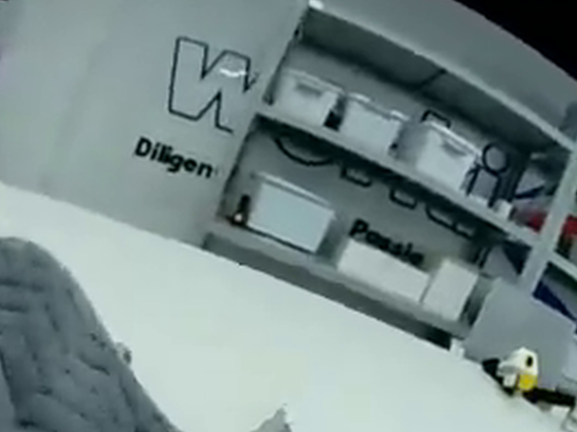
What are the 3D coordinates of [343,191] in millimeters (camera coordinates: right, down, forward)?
(305, -142, 2616)

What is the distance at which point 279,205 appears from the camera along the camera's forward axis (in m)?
2.20

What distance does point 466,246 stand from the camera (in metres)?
2.68

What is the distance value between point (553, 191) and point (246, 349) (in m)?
2.87

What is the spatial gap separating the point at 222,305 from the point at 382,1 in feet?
8.55

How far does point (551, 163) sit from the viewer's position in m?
2.48

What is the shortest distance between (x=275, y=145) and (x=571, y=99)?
2.07m

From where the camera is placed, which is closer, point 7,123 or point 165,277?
point 165,277

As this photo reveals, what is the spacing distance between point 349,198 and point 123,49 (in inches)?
60.87

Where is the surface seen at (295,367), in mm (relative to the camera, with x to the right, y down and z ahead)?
(7, 149, 440)

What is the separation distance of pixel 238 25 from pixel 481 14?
4.960 ft

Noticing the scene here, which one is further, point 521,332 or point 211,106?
point 211,106

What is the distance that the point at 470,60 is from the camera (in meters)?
2.66

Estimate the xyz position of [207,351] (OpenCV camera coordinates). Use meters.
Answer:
(-0.071, 0.118, 0.390)

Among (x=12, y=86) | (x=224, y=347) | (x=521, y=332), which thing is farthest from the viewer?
(x=12, y=86)

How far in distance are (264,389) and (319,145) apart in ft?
7.47

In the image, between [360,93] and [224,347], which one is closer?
[224,347]

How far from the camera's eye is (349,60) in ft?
8.42

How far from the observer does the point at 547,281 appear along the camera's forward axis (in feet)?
8.93

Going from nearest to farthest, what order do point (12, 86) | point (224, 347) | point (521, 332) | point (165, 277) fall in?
point (224, 347) < point (165, 277) < point (521, 332) < point (12, 86)

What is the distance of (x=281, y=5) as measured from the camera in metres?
2.56

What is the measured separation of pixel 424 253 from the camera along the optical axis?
2662 mm

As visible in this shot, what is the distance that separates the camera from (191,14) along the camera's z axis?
250.4 centimetres
